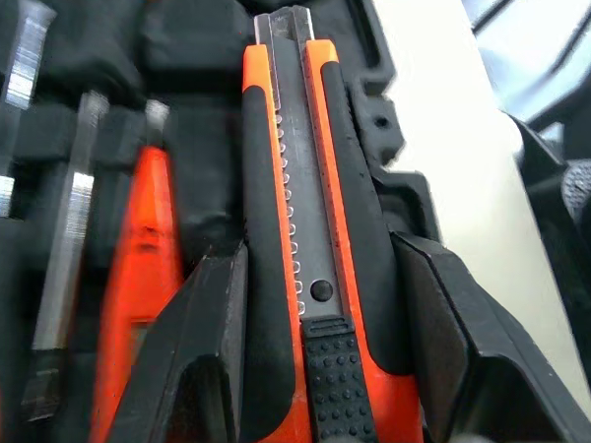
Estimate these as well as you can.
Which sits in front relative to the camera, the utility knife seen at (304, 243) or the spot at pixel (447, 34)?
utility knife seen at (304, 243)

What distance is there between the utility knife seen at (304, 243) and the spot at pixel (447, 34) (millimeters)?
138

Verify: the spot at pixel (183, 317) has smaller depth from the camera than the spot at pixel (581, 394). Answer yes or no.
yes

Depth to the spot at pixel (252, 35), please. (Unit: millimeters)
134

